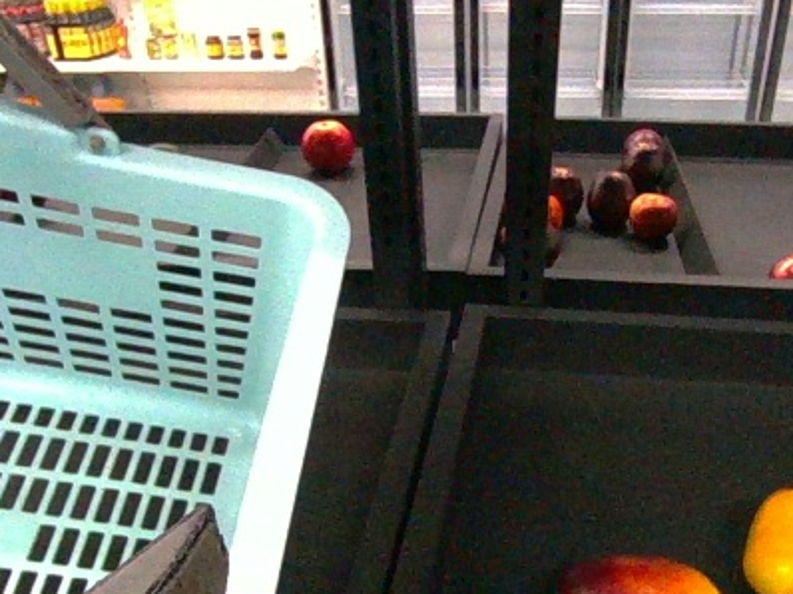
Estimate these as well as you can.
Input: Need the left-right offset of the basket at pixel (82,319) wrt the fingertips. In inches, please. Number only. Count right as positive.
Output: -9.2
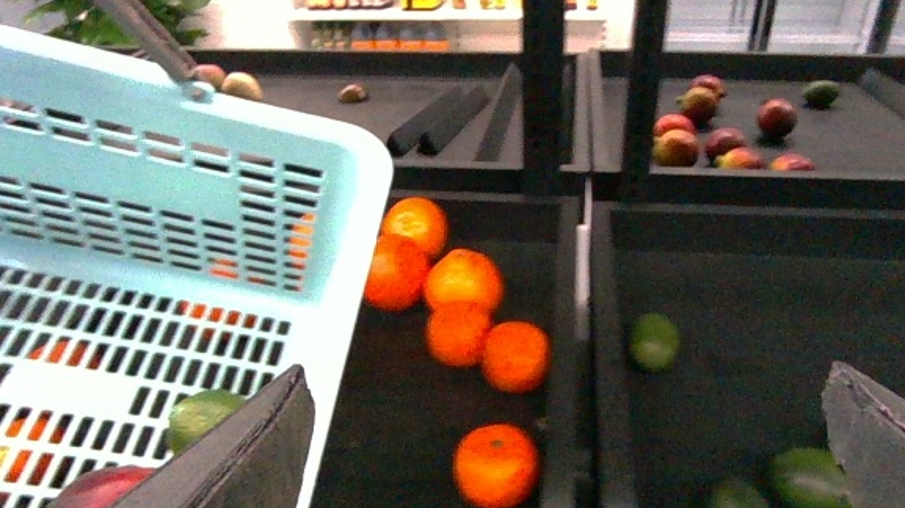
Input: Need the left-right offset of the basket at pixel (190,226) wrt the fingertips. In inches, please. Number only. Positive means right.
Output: -9.5
